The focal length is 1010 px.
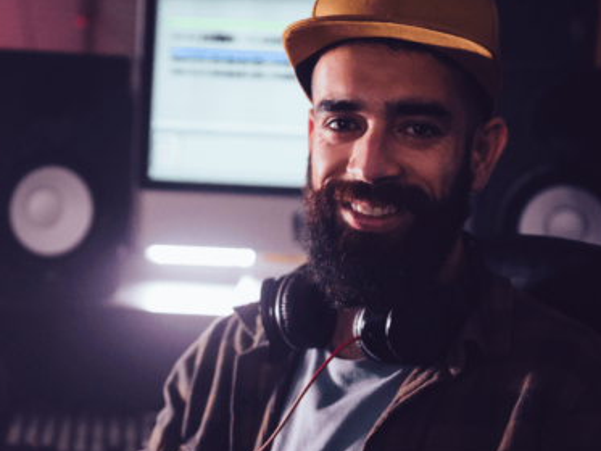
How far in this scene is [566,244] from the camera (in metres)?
1.10

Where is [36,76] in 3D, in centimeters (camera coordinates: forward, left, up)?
(147, 39, 22)

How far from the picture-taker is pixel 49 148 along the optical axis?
1479mm

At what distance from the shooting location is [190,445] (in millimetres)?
1122

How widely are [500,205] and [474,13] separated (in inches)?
27.1

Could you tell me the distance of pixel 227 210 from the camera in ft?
5.37

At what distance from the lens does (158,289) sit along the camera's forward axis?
65.0 inches

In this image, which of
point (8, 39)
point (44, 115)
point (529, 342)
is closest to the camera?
point (529, 342)

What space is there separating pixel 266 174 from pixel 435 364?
69cm

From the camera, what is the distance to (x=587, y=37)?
6.44ft

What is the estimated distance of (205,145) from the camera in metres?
1.65

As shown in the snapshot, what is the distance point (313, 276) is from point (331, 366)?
104 millimetres

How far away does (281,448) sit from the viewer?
3.61 ft

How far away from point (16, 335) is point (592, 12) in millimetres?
1171

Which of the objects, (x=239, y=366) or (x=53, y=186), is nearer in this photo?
(x=239, y=366)

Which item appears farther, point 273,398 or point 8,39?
point 8,39

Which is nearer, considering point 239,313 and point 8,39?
point 239,313

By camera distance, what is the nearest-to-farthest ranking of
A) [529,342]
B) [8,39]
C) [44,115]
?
[529,342] → [44,115] → [8,39]

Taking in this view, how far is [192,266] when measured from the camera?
168cm

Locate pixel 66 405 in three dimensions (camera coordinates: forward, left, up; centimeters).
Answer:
(159, 37, -29)

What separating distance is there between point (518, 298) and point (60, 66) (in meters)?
0.78

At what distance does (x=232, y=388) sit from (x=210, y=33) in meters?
0.71

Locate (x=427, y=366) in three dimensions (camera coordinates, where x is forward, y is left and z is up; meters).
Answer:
(1.02, -0.12, -0.14)
